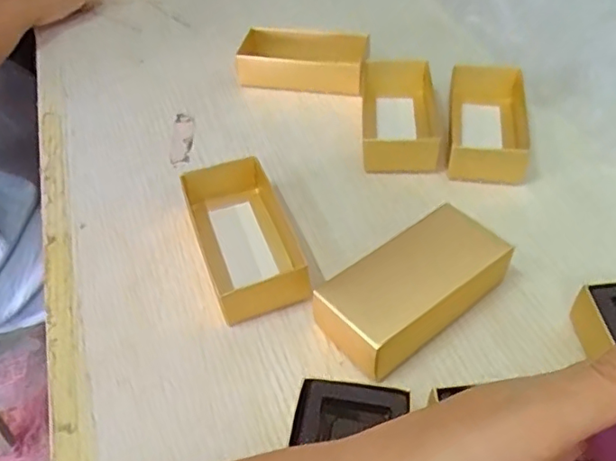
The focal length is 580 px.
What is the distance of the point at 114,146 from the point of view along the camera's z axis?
1.579ft

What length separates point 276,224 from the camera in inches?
16.95

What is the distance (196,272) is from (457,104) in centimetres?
26.7

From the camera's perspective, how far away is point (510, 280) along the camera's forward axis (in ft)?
1.221

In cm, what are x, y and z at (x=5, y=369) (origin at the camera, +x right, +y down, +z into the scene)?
(-60.8, 28.1, 117.3)

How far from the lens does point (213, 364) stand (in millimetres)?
335

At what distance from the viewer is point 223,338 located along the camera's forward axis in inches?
13.56

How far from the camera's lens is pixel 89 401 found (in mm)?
322

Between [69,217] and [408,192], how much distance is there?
249 mm

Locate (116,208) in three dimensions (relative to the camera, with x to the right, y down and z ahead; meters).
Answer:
(-0.142, -0.016, 0.433)

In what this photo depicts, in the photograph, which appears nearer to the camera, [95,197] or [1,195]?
[95,197]

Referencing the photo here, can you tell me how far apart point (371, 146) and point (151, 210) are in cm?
16.9

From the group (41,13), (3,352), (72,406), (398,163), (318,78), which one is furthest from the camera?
(3,352)

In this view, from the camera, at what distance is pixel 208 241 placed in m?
0.407

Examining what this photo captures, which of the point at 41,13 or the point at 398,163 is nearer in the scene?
the point at 398,163

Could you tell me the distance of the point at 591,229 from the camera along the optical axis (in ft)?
1.324

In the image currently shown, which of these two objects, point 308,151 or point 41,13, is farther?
point 41,13

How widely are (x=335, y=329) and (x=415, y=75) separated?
261 mm

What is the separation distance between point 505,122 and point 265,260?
9.88 inches

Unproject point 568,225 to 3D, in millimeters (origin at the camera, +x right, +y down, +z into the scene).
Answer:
(181, -3, 405)

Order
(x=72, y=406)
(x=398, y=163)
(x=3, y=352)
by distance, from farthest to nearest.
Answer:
1. (x=3, y=352)
2. (x=398, y=163)
3. (x=72, y=406)

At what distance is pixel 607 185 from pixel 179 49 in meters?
0.408

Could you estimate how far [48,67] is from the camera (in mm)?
589
